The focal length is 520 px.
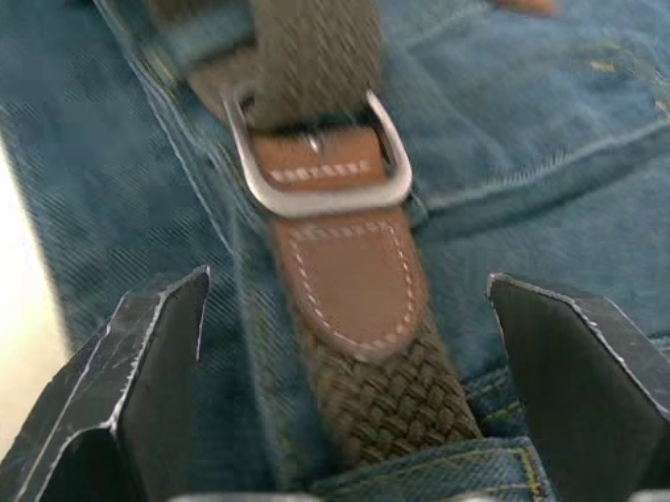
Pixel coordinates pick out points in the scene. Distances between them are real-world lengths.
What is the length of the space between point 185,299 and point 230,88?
0.188ft

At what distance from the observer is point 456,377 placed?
111 mm

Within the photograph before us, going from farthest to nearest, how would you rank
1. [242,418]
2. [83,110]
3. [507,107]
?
[507,107] → [83,110] → [242,418]

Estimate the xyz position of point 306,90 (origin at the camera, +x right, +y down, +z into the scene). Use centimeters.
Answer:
(-0.7, -3.7, 11.9)

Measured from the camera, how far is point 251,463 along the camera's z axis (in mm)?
102

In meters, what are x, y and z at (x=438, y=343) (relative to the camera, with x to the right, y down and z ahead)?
(0.021, 0.019, 0.110)

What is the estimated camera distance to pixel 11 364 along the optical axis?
10.8 centimetres

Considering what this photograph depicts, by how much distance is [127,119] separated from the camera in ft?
0.431

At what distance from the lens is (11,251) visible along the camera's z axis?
0.119 m

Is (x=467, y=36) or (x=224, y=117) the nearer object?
(x=224, y=117)

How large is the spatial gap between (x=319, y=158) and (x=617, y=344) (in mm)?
71

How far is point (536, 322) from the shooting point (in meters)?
0.091

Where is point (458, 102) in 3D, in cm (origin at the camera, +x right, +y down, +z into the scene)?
(3.8, -4.6, 16.0)

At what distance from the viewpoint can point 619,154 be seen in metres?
0.161

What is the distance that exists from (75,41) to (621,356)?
0.494ft

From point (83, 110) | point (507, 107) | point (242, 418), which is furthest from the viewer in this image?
point (507, 107)

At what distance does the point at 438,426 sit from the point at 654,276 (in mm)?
86

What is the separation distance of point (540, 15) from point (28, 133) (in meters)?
0.180

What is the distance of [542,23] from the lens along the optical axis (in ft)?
0.632

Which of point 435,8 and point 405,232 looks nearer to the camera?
point 405,232

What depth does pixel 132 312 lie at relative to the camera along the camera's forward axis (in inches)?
3.08

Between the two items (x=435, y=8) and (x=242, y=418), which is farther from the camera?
(x=435, y=8)

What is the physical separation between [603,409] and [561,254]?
76 millimetres
